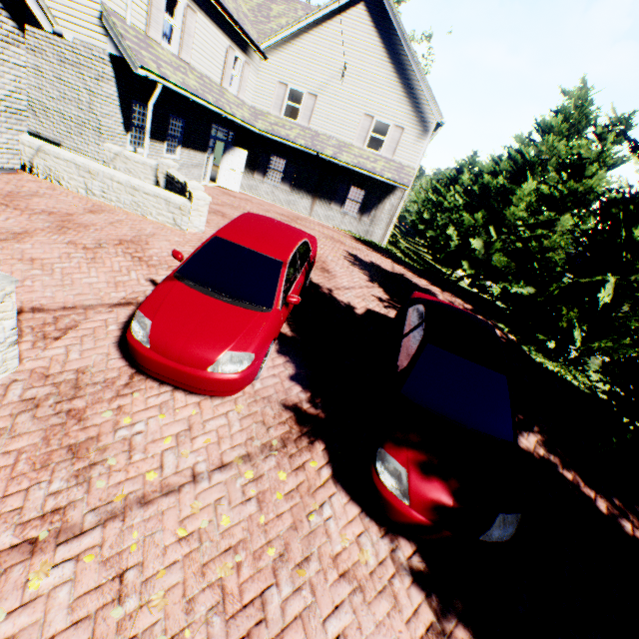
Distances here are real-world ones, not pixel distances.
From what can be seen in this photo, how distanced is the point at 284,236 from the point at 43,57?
34.9 ft

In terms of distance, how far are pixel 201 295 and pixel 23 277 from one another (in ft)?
10.1

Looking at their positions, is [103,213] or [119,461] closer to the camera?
[119,461]

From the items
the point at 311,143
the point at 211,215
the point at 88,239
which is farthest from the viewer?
the point at 311,143

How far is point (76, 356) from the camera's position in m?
4.51

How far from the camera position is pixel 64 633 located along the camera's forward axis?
8.14ft

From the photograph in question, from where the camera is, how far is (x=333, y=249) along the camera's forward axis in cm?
1219

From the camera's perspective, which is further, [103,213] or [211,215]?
[211,215]

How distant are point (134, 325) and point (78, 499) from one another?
2.08m

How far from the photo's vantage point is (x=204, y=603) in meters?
2.86

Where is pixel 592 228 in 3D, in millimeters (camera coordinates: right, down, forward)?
(8019, -2683, 9383)

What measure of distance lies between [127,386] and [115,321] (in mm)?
1402

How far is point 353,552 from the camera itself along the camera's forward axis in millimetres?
3568

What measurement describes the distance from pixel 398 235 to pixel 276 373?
42.1 meters

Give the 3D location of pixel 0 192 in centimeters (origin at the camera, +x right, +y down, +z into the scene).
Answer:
(-716, -286, 717)

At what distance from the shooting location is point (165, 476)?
3613mm

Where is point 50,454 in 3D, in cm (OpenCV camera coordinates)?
(-290, 146, 344)

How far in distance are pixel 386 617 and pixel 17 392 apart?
485 cm

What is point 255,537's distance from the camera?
3396 millimetres

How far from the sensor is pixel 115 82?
389 inches

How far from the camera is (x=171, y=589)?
2871 millimetres

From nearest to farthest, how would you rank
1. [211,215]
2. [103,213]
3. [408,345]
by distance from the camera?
[408,345]
[103,213]
[211,215]

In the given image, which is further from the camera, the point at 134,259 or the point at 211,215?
the point at 211,215
